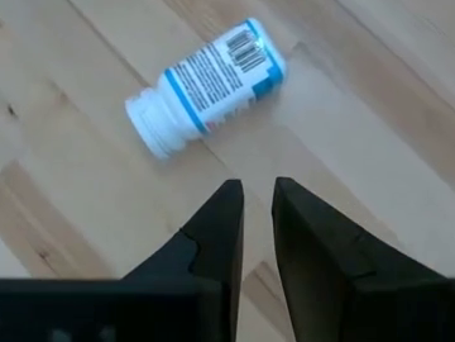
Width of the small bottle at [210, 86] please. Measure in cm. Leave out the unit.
3.6
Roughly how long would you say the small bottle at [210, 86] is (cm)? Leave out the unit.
8.2
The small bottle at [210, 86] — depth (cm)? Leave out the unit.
20.6
